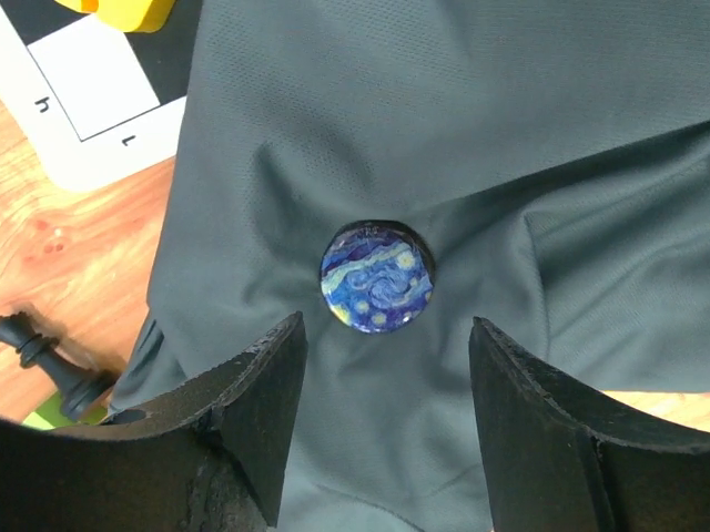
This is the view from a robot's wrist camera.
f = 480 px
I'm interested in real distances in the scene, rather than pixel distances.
1. How far is the spot at pixel (191, 498) away from the spot at pixel (375, 488)?
~13.0 cm
2. Given the spot at pixel (629, 370) and the spot at pixel (650, 50), return the one farther from the camera.
the spot at pixel (629, 370)
3. From this vantage point, how far off is the spot at pixel (458, 42)?
~13.8 cm
4. What's the spatial distance between the spot at pixel (458, 42) and the spot at pixel (651, 42)?
~5.1 cm
5. So how far is the spot at pixel (629, 370) from the spot at pixel (302, 265)?
~12.7 cm
6. From where the camera sits, does the spot at pixel (651, 42) lie nearer than the spot at pixel (375, 488)?
yes
7. Checking: how far is the spot at pixel (302, 265) from my camera right now?
~17.7 cm
